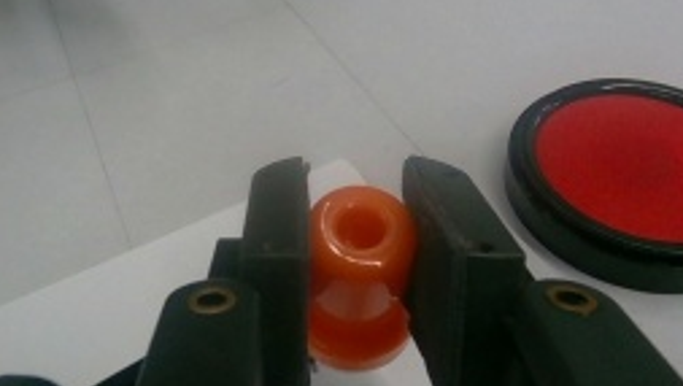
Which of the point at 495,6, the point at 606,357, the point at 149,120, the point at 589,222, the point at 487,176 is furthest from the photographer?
the point at 495,6

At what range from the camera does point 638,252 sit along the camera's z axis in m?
0.145

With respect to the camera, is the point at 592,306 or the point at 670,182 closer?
the point at 592,306

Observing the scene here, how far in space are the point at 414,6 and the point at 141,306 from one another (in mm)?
160

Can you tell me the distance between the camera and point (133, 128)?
20.0 cm

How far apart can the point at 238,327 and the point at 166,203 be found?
120 millimetres

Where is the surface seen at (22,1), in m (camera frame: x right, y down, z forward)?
(-0.147, -0.089, 0.259)

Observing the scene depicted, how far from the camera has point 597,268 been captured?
0.495 ft

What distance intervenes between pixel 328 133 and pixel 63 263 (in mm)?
90

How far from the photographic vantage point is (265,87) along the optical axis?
0.211 metres

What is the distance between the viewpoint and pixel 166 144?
19.4 cm

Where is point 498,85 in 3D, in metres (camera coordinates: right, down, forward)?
(0.054, -0.038, 0.206)

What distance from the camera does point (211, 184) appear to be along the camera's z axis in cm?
18.1

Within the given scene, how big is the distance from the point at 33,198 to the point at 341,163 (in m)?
0.098

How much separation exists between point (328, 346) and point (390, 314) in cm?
1.1

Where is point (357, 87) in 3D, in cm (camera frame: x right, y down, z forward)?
(0.5, -3.8, 20.9)

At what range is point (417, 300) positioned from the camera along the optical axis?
8.6 cm

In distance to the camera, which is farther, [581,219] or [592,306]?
[581,219]

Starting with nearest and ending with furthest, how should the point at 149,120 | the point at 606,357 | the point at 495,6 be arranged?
the point at 606,357, the point at 149,120, the point at 495,6

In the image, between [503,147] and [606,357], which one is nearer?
[606,357]

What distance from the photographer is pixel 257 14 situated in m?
0.242

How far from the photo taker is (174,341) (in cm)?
6.1
